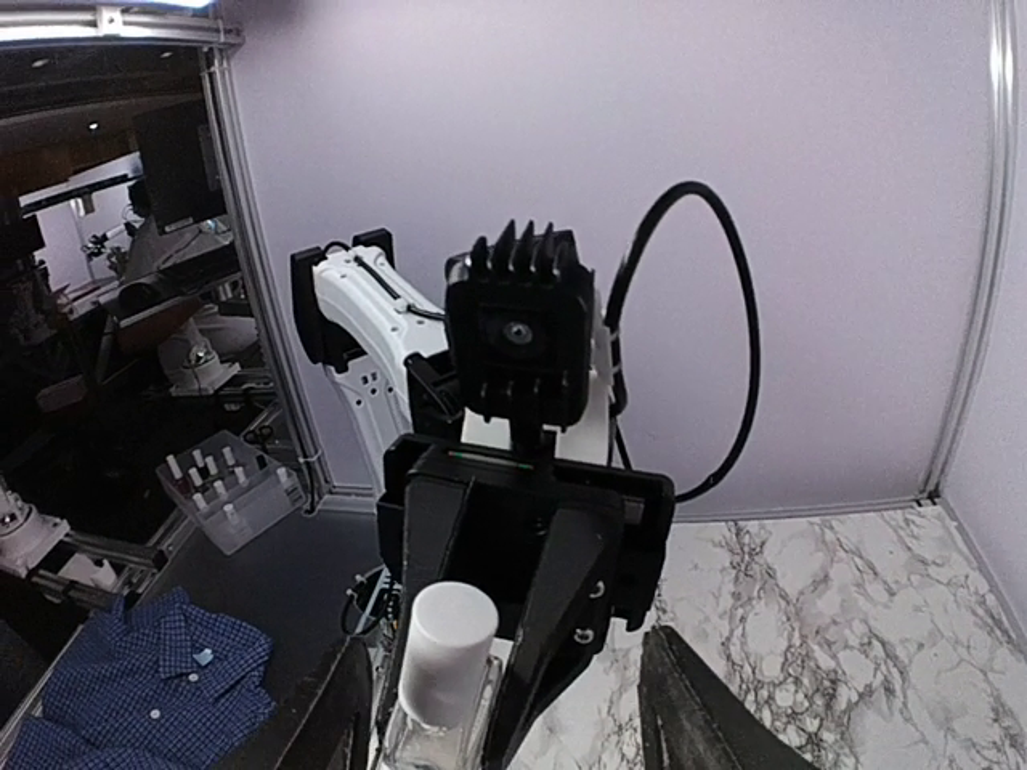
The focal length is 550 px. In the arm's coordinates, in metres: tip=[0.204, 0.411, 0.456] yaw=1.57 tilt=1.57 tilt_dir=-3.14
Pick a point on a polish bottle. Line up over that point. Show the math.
Polish bottle: at (451, 674)
Where the gripper would land: (505, 660)
Error right in the picture ≈ -0.010 m
Error up in the picture ≈ -0.004 m
Picture right, in the arm's axes = (cos(yaw), sin(yaw)) = (cos(1.57), sin(1.57)) = (0.001, 1.000)
Picture up, in the arm's axes = (-sin(yaw), cos(yaw)) = (-1.000, 0.001)
Move = error right × picture right + error up × picture up = -0.010 × (0.001, 1.000) + (-0.004) × (-1.000, 0.001) = (0.004, -0.010) m
Goal = tip + move = (0.204, 0.411) + (0.004, -0.010) = (0.208, 0.401) m
Distance to move = √(0.004² + (-0.010)²) = 0.011 m
Lined up already (within 0.02 m)? 0.011 < 0.02, so yes
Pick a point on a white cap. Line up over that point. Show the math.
White cap: at (454, 621)
Where the gripper would land: (505, 660)
Error right in the picture ≈ -0.009 m
Error up in the picture ≈ 0.003 m
Picture right, in the arm's axes = (cos(yaw), sin(yaw)) = (cos(1.57), sin(1.57)) = (0.001, 1.000)
Picture up, in the arm's axes = (-sin(yaw), cos(yaw)) = (-1.000, 0.001)
Move = error right × picture right + error up × picture up = -0.009 × (0.001, 1.000) + 0.003 × (-1.000, 0.001) = (-0.003, -0.009) m
Goal = tip + move = (0.204, 0.411) + (-0.003, -0.009) = (0.201, 0.402) m
Distance to move = √((-0.003)² + (-0.009)²) = 0.009 m
Lined up already (within 0.02 m)? 0.009 < 0.02, so yes
